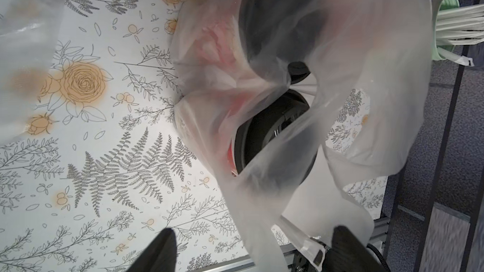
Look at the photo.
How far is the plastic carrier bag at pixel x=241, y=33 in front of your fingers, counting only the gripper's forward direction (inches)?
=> The plastic carrier bag at pixel x=241, y=33 is 4.5 inches ahead.
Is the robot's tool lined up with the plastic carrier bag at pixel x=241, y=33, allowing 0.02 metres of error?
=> No.
